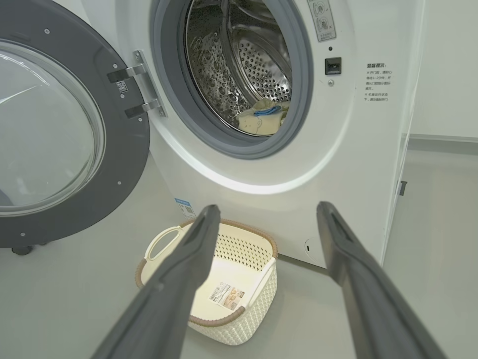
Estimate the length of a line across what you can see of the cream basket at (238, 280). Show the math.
Actual span ≈ 22.3 cm
Endpoints: (218, 340), (257, 229)
Span in pixels = sqrt((257 - 218)^2 + (340 - 229)^2) = 118 px
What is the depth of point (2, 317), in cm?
63.5
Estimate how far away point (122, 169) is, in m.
0.526
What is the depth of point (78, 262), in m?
0.769
